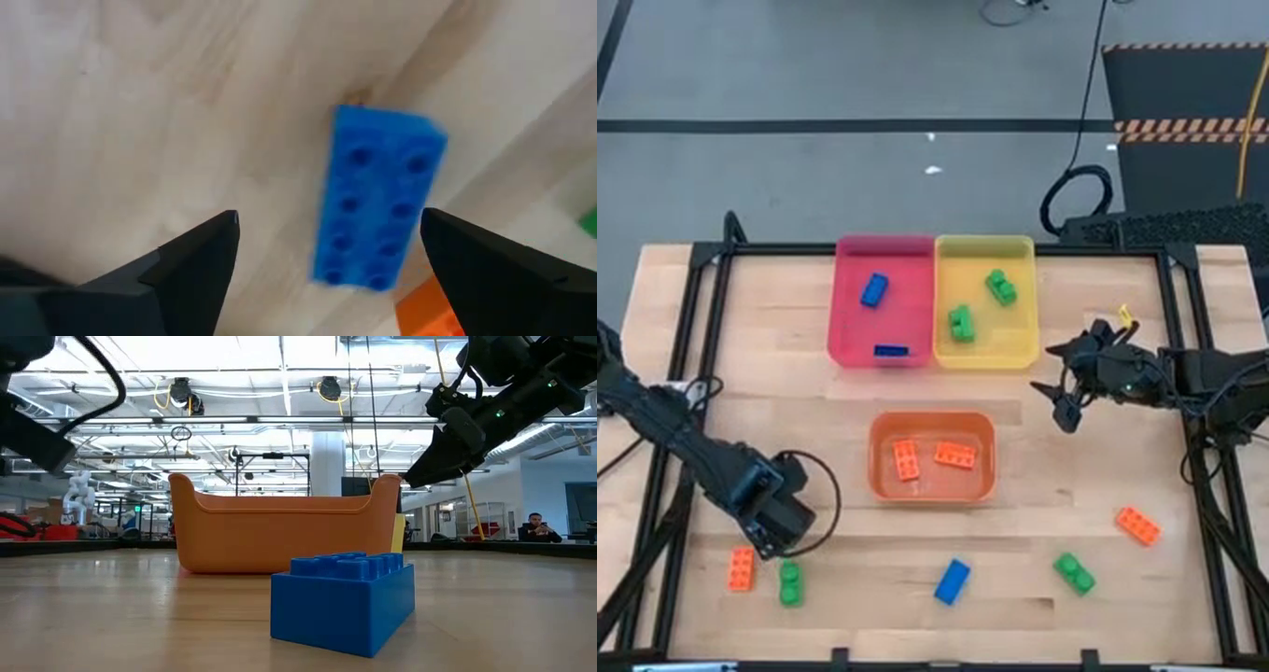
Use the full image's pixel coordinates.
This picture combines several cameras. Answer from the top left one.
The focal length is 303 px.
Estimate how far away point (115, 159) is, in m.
0.118
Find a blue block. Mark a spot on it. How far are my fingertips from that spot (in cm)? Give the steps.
Where the fingertips would meet: at (329, 223), depth ≈ 11.0 cm
Blue block: at (379, 206), depth ≈ 9.7 cm
Forward = object depth - fingertip depth = 9.7 - 11.0 = -1.3 cm
Right of the fingertips ≈ 1.5 cm
Down from the fingertips ≈ -0.8 cm
Distance = √(forward² + right² + down²) = √((-1.3)² + 1.5² + (-0.8)²) = 2.1 cm
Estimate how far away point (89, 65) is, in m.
0.101
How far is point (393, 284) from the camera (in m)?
0.113
